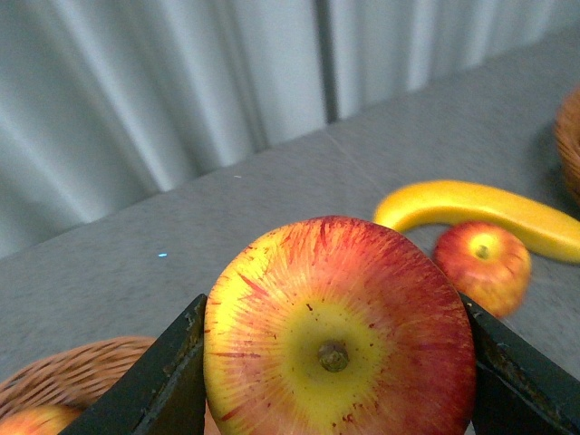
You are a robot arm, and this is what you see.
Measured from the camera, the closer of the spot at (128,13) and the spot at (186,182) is the spot at (128,13).
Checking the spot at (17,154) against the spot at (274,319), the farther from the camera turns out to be the spot at (17,154).
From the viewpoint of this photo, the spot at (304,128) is 51 cm away.
